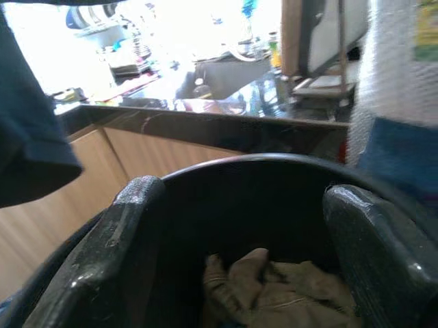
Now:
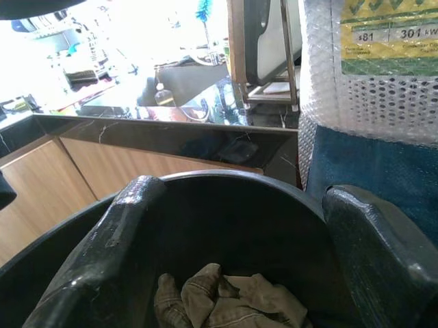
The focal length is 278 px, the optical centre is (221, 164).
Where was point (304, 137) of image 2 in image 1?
[357, 129]
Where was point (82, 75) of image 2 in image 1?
[125, 69]
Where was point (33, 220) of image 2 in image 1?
[75, 204]
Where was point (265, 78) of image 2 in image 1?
[315, 71]
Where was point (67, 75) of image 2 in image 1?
[112, 69]
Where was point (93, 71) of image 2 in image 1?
[136, 65]
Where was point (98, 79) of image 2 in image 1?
[141, 73]
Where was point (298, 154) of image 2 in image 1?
[346, 149]
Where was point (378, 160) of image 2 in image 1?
out of view
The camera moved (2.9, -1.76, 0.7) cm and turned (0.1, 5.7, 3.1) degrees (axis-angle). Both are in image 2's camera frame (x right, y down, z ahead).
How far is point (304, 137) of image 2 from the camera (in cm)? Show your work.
Same point in image 1: (357, 129)
Lens distortion: small
Corrected for the turn = (357, 129) rotated by (-0.1, -5.7, -3.1) degrees = (322, 125)
Shift in x = 322 - 304 = 18 px
Pixels from centre = 322 - 221 = 101 px
Depth = (focal length · move right - pixels from centre · move ahead) / shift = (278 · 2.9 - 101 · 0.7) / 18 = (806.2 - 70.7) / 18 = 735.5 / 18 = 40.9 cm
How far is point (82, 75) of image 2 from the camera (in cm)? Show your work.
Same point in image 1: (125, 69)
Lens distortion: small
Corrected for the turn = (125, 69) rotated by (-0.1, -5.7, -3.1) degrees = (88, 72)
Shift in x = 88 - 82 = 6 px, too small to triangulate
Depth by eye ≈ 138.8 cm
